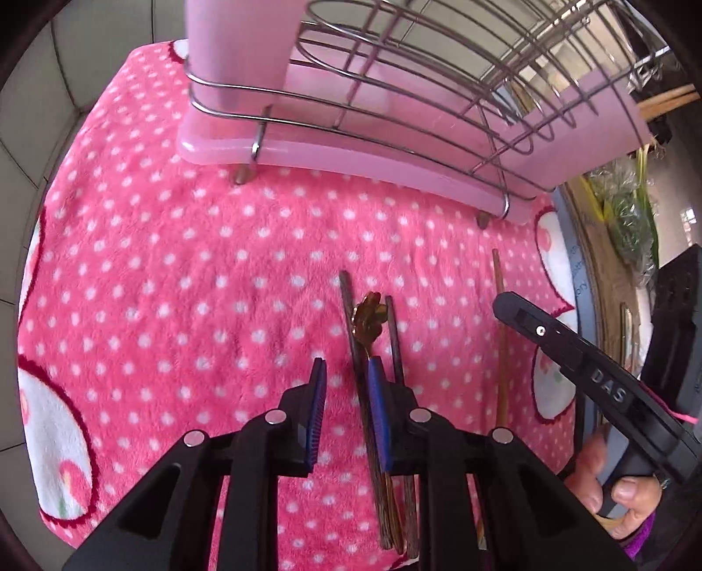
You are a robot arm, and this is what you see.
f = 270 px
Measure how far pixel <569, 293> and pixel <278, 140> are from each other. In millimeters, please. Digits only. 316
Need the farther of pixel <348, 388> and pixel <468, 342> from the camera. pixel <468, 342>
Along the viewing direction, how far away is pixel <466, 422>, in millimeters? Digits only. 166
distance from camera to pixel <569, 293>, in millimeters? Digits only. 232
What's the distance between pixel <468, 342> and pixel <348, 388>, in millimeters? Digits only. 92
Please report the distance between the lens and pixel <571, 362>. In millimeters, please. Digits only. 96
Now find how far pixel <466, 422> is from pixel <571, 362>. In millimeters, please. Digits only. 94
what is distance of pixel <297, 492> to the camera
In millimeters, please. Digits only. 120
